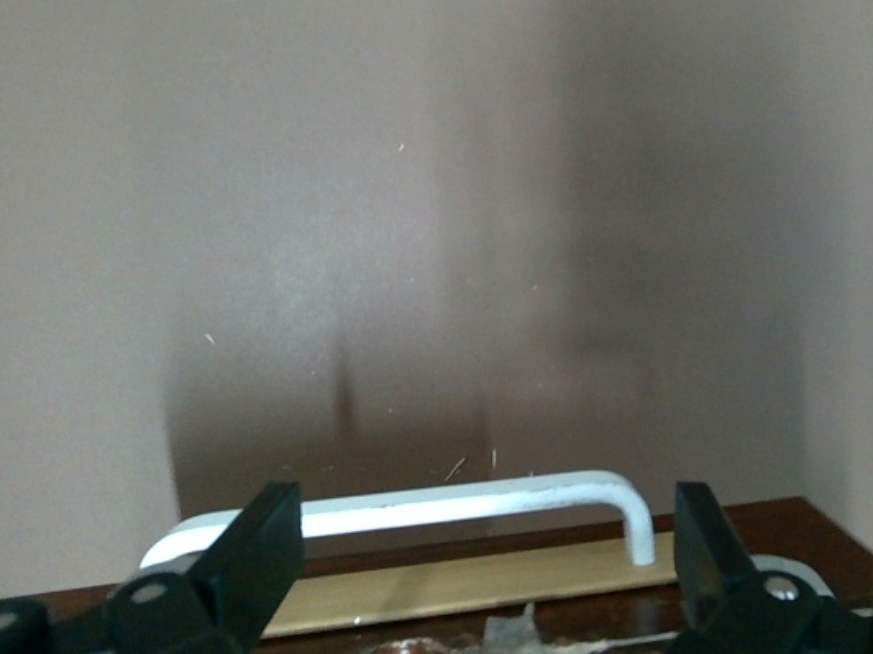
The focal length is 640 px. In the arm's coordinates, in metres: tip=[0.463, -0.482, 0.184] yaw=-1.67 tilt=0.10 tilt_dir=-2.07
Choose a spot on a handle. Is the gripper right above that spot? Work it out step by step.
Handle: pixel (475, 507)
Spot straight below the gripper: (478, 336)
Error right in the image ≈ -0.004 m
Error up in the image ≈ -0.024 m
Image right, in the arm's axes = (cos(yaw), sin(yaw)) = (cos(-1.67), sin(-1.67)) = (-0.099, -0.995)
Image up, in the arm's axes = (-sin(yaw), cos(yaw)) = (0.995, -0.099)
Move = error right × image right + error up × image up = -0.004 × (-0.099, -0.995) + (-0.024) × (0.995, -0.099) = (-0.023, 0.006) m
Target = tip + move = (0.463, -0.482) + (-0.023, 0.006) = (0.440, -0.476) m
Length of the move = √((-0.023)² + 0.006²) = 0.024 m
Lined up (within 0.02 m)? 0.024 ≥ 0.02, so no
